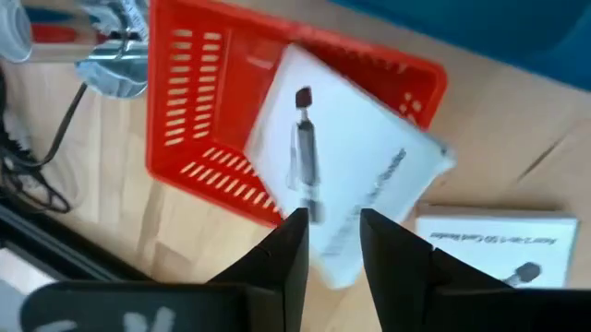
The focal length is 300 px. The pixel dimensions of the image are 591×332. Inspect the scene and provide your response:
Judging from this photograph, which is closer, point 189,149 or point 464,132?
point 464,132

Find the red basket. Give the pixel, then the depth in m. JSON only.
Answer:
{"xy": [189, 111], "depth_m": 0.205}

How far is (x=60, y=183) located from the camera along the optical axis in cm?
32.6

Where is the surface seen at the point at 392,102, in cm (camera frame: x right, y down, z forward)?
(5.8, -4.1, 18.2)

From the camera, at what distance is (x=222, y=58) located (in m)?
0.210

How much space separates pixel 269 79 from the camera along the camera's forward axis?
0.683 ft

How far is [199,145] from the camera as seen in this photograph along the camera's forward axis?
22.6 centimetres

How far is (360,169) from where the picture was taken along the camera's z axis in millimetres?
142

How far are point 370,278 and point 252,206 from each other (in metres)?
0.118

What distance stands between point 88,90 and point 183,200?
0.426 feet

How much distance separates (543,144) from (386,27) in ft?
0.374

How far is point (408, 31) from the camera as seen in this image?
17.3cm

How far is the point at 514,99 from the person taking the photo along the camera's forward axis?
0.552 feet

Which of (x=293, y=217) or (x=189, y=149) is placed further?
(x=189, y=149)

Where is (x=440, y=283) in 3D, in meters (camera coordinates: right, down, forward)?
(0.027, 0.022, 0.057)

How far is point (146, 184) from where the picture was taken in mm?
285

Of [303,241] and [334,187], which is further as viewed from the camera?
[334,187]

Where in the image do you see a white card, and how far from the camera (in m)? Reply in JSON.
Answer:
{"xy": [346, 175], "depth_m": 0.149}

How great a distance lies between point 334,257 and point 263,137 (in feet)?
0.301
